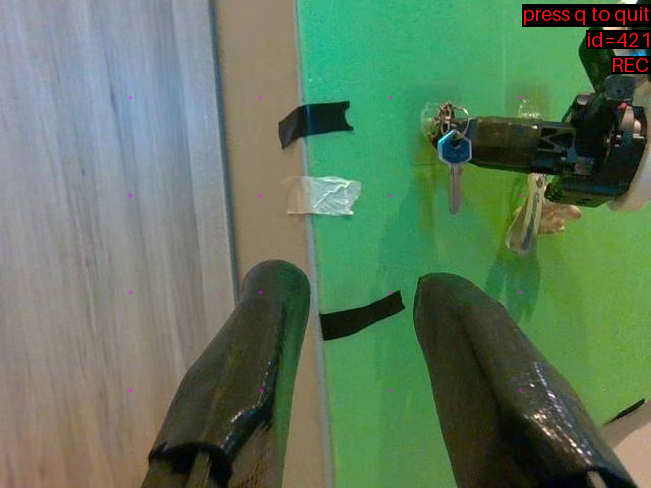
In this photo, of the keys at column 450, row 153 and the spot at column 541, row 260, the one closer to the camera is the keys at column 450, row 153.
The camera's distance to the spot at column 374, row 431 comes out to 10 inches.
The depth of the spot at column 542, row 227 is 11 inches.
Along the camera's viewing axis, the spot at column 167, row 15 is 12 inches out.
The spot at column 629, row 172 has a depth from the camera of 8 inches.
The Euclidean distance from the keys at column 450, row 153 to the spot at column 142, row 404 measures 12 inches.
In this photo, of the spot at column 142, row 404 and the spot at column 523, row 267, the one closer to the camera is the spot at column 523, row 267.
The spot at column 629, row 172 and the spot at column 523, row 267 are 4 inches apart.
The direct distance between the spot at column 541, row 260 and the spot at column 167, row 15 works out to 13 inches.
